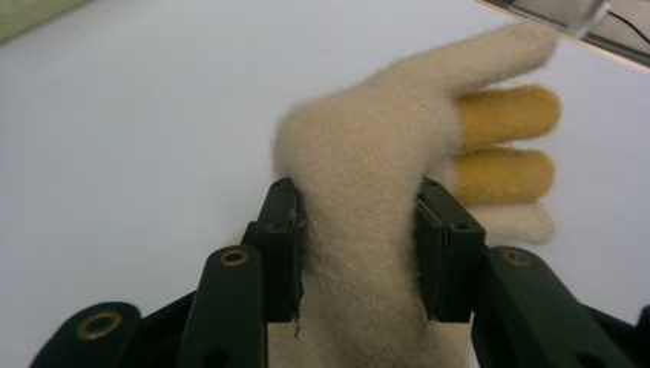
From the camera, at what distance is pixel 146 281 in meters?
0.162

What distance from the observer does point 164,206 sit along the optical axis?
184mm

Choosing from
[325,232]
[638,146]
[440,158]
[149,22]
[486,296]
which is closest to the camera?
[486,296]

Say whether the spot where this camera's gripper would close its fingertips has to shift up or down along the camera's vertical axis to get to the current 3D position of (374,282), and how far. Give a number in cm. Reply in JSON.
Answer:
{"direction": "down", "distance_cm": 1.8}

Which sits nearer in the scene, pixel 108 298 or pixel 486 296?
pixel 486 296

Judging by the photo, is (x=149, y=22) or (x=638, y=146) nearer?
(x=638, y=146)

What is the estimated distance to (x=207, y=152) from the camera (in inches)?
7.97

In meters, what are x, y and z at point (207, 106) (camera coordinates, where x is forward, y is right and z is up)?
(0.222, -0.078, 0.051)

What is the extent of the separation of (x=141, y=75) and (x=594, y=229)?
29.7 centimetres

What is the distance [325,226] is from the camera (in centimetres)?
8.8

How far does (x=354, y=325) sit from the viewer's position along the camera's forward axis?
85 millimetres

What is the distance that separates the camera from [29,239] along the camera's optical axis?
0.574 feet

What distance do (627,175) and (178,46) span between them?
1.017 ft

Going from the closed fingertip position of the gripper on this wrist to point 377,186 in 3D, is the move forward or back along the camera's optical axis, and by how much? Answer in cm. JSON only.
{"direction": "back", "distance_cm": 2.4}

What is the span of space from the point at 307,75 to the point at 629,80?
8.92 inches

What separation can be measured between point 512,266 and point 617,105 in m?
0.232

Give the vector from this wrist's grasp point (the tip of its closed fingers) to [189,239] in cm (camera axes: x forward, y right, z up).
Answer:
(6.1, -7.9, -2.3)

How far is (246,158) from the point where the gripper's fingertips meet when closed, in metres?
0.106

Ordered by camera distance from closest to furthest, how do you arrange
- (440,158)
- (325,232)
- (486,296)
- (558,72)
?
(486,296)
(325,232)
(440,158)
(558,72)

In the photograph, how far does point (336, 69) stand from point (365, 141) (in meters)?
0.162

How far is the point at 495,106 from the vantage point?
11.8 centimetres

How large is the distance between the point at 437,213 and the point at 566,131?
7.30 inches

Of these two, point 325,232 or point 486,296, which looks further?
point 325,232

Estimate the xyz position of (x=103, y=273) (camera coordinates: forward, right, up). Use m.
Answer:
(0.164, -0.110, -0.045)

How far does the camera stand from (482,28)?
0.872ft

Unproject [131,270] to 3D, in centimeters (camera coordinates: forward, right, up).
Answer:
(16.5, -9.6, -4.3)

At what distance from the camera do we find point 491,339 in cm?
6.3
